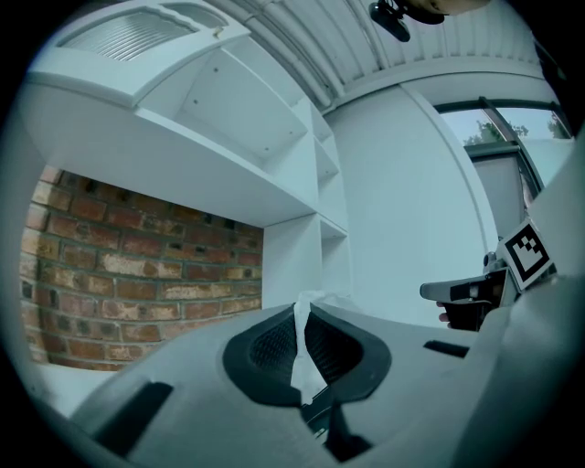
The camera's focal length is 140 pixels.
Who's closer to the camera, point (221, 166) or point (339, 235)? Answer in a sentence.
Between point (221, 166) and point (339, 235), the one that comes first in depth is point (221, 166).
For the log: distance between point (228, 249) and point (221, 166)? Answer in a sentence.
The distance separating point (228, 249) and point (221, 166) is roughly 33.5 cm.
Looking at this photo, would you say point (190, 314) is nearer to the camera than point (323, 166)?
yep
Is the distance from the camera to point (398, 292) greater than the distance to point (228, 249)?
yep
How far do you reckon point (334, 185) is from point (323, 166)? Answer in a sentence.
Point (334, 185) and point (323, 166) are 10.6 cm apart.
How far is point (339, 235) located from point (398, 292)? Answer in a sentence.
Measured point to point, point (339, 235) and point (398, 292) are 48.7 cm apart.
